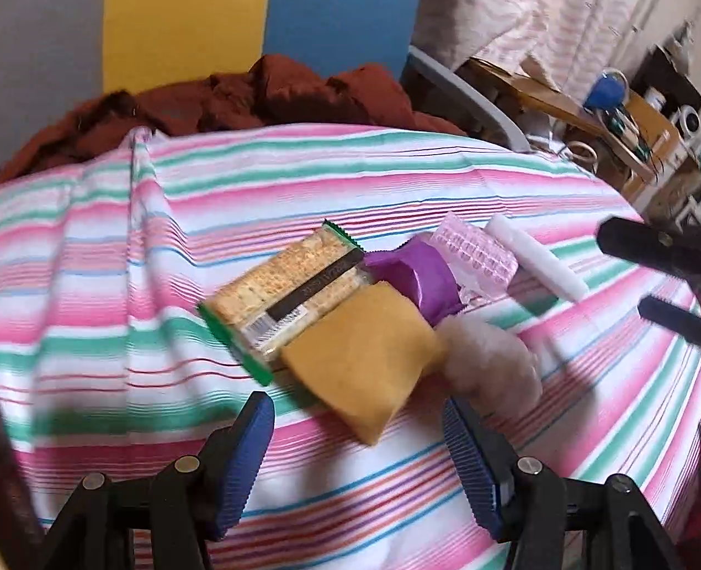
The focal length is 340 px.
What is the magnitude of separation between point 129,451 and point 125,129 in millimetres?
477

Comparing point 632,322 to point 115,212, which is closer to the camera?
point 115,212

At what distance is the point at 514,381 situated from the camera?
0.170 meters

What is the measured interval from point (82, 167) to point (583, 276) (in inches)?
20.50

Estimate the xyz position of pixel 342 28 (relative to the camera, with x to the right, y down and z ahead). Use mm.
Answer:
(-22, -606, 636)

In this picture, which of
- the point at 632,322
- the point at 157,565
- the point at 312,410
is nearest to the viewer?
the point at 157,565

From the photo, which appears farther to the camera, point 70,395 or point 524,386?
point 524,386

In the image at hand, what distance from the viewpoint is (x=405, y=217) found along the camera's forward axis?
27.4cm

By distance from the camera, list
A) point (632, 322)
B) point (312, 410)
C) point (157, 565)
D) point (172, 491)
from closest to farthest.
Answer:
point (157, 565) < point (172, 491) < point (312, 410) < point (632, 322)

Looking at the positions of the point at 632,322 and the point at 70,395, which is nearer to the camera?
the point at 70,395

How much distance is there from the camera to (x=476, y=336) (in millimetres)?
176

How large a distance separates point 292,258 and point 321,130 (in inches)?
7.52

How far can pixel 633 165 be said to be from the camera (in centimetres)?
107.4

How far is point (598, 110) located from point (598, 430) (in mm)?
1765

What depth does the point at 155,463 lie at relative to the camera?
0.405ft

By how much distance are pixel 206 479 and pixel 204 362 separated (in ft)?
0.302

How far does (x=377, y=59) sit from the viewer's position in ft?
2.364

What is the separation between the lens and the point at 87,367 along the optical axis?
0.139 meters

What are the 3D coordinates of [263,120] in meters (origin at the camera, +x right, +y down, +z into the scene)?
(-0.144, -0.272, 0.500)

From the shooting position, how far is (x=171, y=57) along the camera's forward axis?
1.789 ft

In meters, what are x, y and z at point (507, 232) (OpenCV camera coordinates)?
(0.116, -0.040, 0.231)

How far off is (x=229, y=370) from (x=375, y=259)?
0.104 metres

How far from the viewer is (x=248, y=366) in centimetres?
16.5
